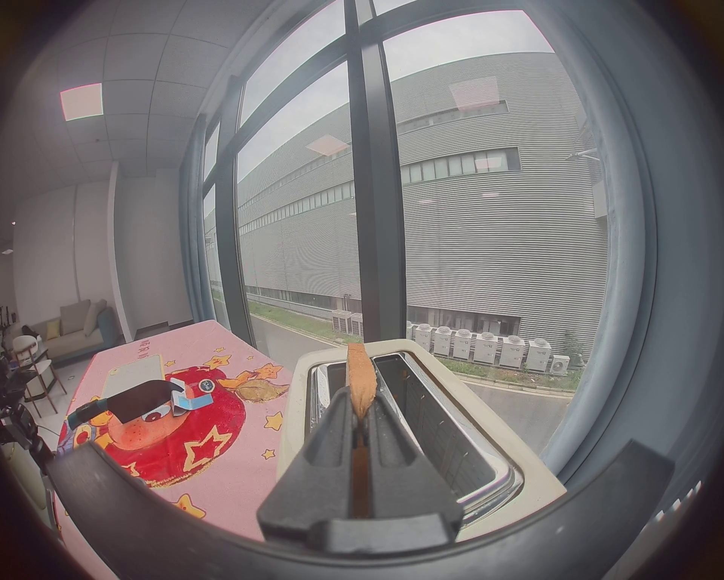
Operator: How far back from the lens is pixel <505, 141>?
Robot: 346 millimeters.
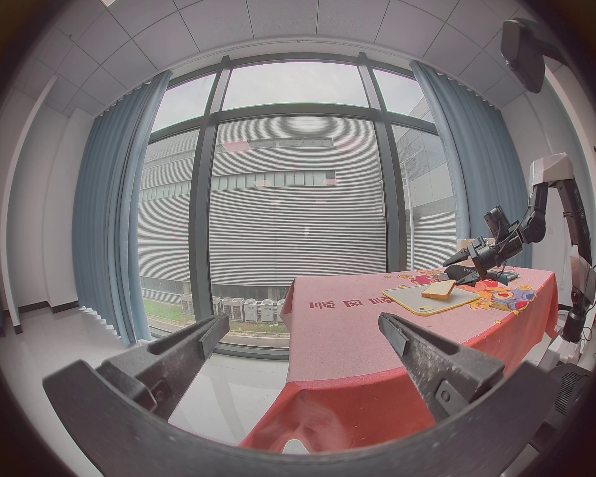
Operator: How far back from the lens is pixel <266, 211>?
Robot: 1159 millimeters.
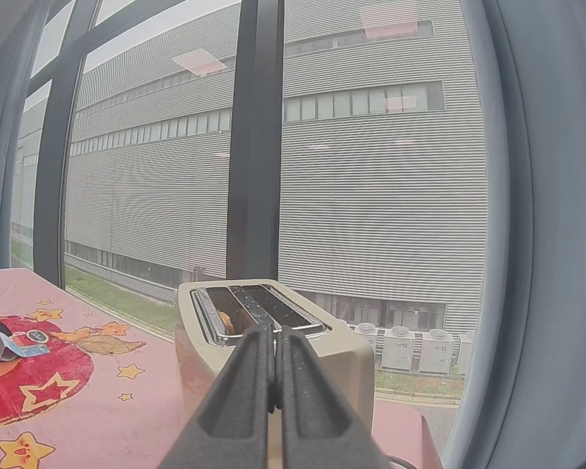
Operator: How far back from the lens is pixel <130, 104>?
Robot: 1064 millimeters.
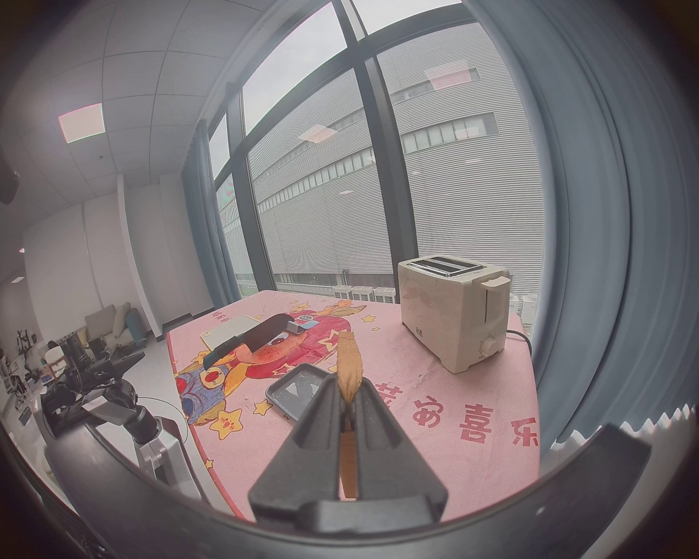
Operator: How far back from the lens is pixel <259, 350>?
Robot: 450 millimeters.
